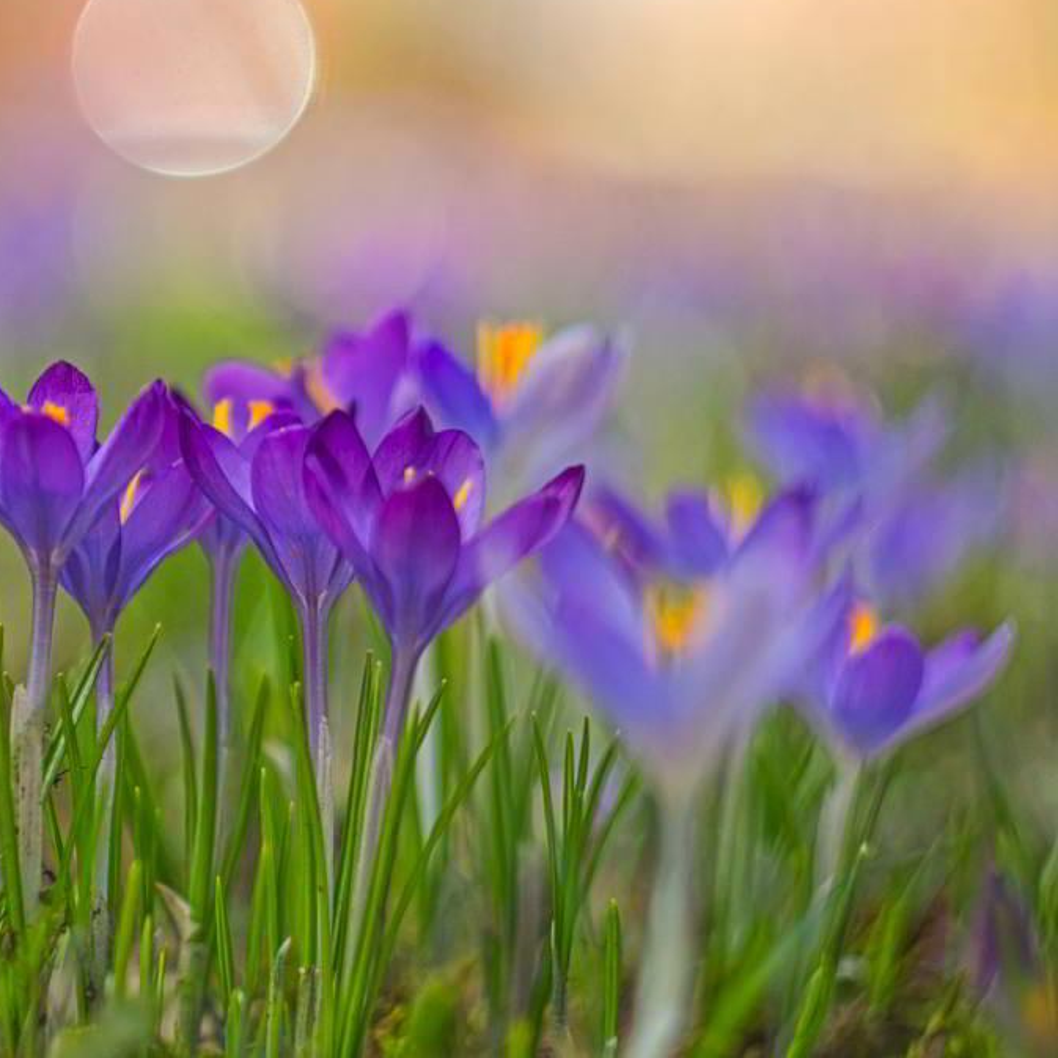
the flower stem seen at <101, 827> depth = 20.1 inches
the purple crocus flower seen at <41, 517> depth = 19.4 inches
